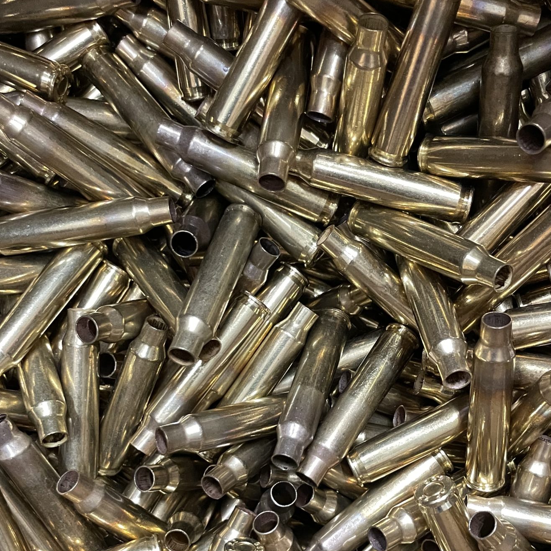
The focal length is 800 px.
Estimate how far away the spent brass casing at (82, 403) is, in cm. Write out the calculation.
Edge pixels: (80, 308), (78, 471)
Actual span ≈ 4.1 cm
Span in pixels = sqrt((80 - 78)^2 + (471 - 308)^2) = 163 px
Depth = focal length * actual span / span in pixels = 800 * 4.1 / 163 = 20.1 cm
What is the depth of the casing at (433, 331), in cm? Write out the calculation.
Edge pixels: (413, 261), (458, 390)
Actual span ≈ 3.1 cm
Span in pixels = sqrt((458 - 413)^2 + (390 - 261)^2) = 137 px
Depth = focal length * actual span / span in pixels = 800 * 3.1 / 137 = 18.1 cm
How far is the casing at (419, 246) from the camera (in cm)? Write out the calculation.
Edge pixels: (350, 210), (509, 281)
Actual span ≈ 4.0 cm
Span in pixels = sqrt((509 - 350)^2 + (281 - 210)^2) = 174 px
Depth = focal length * actual span / span in pixels = 800 * 4.0 / 174 = 18.4 cm
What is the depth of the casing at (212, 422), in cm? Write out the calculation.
Edge pixels: (155, 440), (282, 411)
Actual span ≈ 3.2 cm
Span in pixels = sqrt((282 - 155)^2 + (440 - 411)^2) = 130 px
Depth = focal length * actual span / span in pixels = 800 * 3.2 / 130 = 19.7 cm
